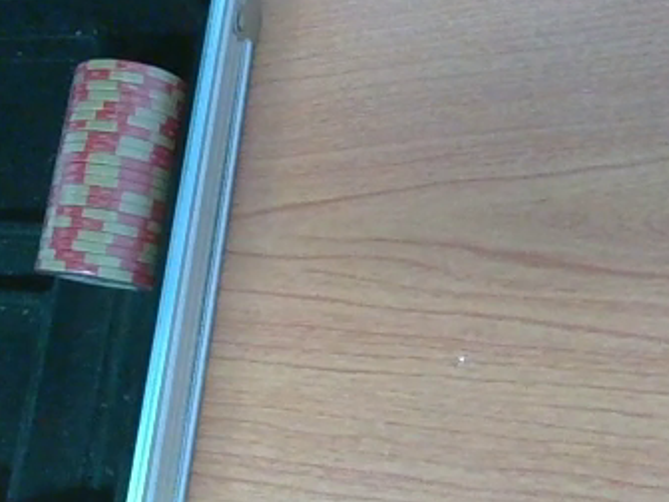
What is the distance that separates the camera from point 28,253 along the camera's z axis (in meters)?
0.27

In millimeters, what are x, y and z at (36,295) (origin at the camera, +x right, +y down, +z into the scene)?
(-104, 16, 268)

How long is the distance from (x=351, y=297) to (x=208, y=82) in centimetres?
8.1

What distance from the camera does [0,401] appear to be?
0.27 meters

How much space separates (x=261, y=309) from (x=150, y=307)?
37mm

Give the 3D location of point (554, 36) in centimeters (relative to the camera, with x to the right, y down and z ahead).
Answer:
(6.9, -6.7, 24.8)

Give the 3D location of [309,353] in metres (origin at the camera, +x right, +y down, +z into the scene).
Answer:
(-0.008, 0.033, 0.248)

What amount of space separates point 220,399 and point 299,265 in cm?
5.1

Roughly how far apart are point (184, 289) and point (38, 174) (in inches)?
3.65

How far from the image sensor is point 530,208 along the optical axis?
0.24 metres

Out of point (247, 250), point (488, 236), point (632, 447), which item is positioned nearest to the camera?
point (632, 447)

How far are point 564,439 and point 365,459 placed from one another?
58 millimetres

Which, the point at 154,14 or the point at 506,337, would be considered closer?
the point at 506,337

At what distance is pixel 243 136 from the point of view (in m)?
0.27

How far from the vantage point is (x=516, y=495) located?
222 mm

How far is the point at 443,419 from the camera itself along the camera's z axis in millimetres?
232

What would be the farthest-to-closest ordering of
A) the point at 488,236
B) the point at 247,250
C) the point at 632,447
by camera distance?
the point at 247,250 > the point at 488,236 > the point at 632,447

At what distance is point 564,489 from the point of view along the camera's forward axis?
219 mm

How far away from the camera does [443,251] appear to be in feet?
0.80

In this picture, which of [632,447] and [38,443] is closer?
[632,447]

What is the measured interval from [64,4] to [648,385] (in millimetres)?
224

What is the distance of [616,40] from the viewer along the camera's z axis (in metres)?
0.24
